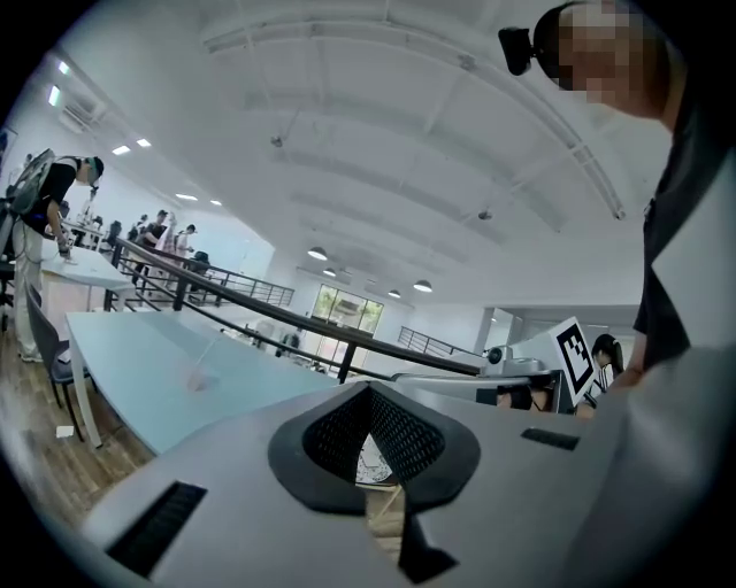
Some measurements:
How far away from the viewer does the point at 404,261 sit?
About 6.38 m
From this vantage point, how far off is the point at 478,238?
About 3.76 m
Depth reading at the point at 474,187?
About 2.52 m
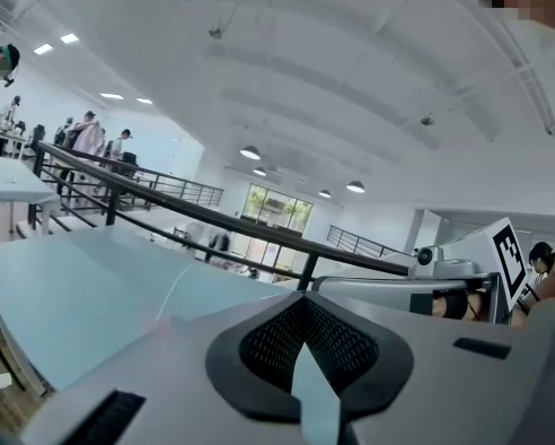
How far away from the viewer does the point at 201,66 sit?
About 2.82 m
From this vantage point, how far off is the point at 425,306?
About 0.08 m
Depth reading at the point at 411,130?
About 2.80 m
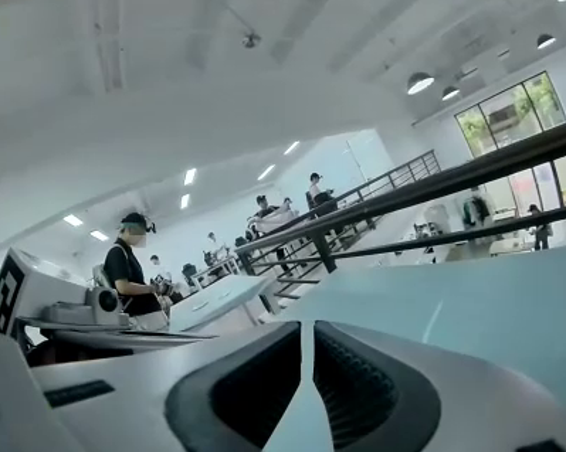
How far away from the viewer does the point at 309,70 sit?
About 3.87 m
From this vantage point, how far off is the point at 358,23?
About 2.80 m
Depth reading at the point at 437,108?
About 5.15 m
